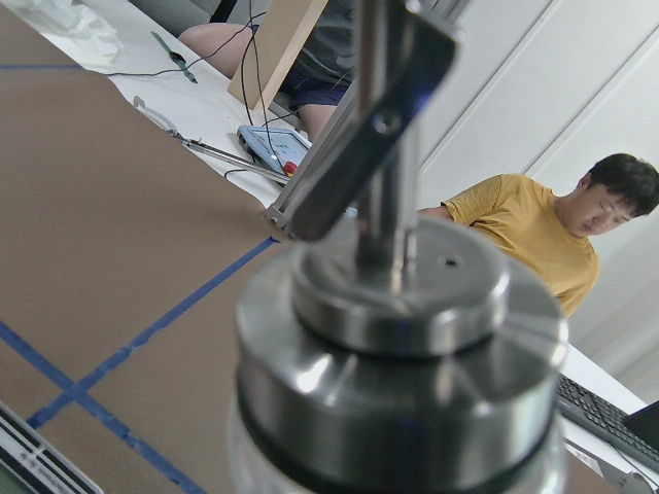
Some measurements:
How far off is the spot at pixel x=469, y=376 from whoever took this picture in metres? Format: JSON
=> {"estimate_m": 0.116}
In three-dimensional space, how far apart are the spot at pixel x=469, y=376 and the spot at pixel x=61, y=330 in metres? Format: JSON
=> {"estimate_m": 0.355}
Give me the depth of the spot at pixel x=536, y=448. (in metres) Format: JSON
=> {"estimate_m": 0.125}
